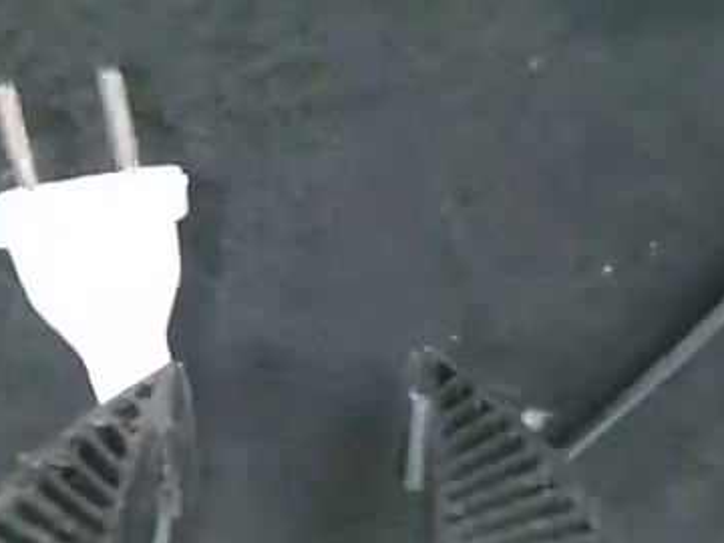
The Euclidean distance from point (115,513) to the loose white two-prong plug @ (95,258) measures 38 mm.
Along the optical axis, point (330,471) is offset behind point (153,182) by 28 mm.
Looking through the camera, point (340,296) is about 132 mm away.
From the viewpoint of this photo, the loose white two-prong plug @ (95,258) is 120 mm away.
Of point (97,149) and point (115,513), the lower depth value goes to point (115,513).
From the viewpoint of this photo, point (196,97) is 116 mm away.
